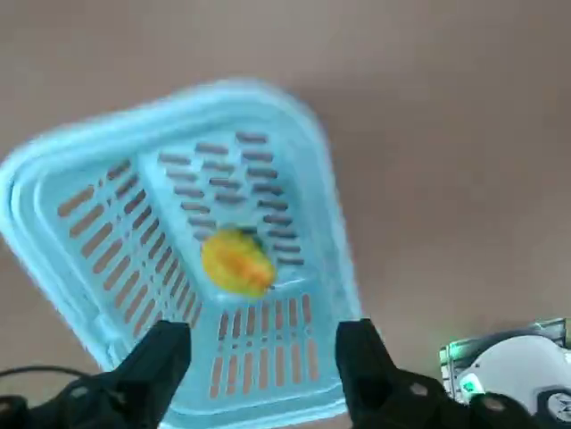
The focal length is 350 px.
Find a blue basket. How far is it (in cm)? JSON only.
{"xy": [113, 198], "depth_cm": 33.4}
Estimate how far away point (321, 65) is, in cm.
36.1
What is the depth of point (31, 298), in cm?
49.0
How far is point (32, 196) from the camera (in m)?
0.238
